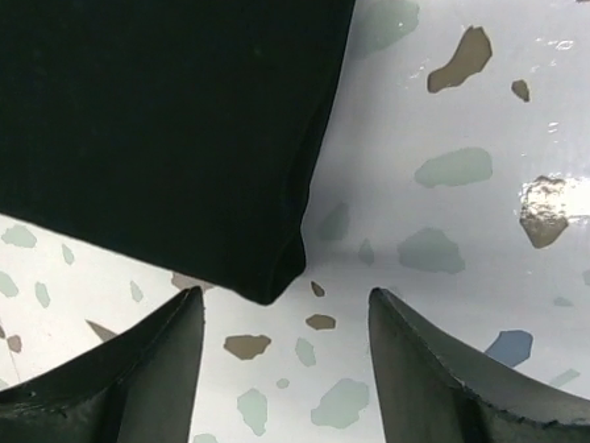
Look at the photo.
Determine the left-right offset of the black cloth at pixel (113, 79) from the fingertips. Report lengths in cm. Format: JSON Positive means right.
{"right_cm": -5.3}

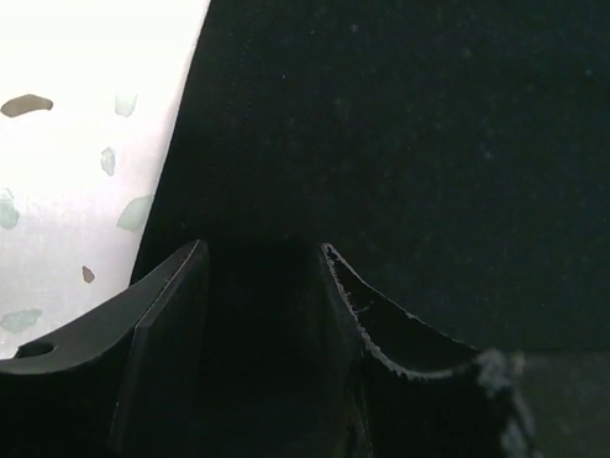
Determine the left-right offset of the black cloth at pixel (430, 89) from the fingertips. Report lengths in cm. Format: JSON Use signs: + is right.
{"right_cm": 6.0}

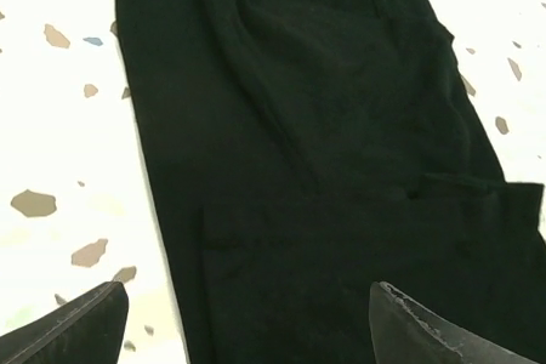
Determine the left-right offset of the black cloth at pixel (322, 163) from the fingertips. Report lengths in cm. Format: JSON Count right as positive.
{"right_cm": 4.0}

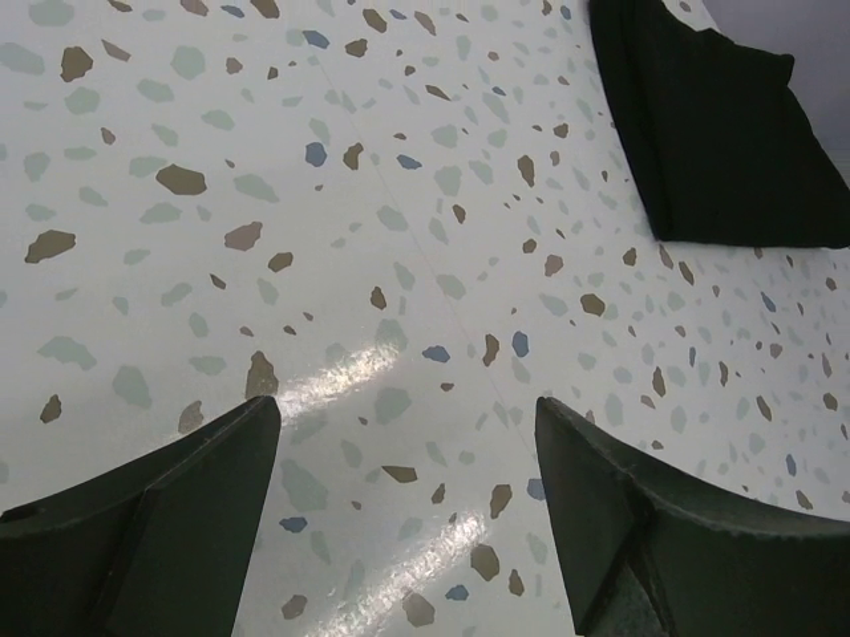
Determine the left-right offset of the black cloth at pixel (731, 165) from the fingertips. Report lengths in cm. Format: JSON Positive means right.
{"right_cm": 27.0}

